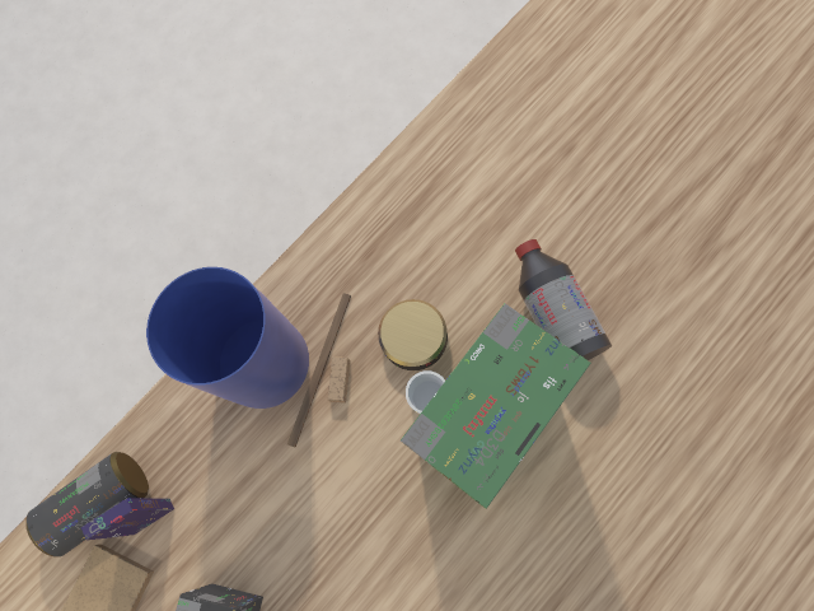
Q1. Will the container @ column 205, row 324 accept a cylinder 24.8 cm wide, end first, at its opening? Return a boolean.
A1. False

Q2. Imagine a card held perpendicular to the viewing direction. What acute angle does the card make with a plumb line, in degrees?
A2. 73

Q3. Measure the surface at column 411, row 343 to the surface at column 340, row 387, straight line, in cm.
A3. 10.3

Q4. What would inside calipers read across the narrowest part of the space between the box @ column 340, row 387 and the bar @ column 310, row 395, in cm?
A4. 0.9

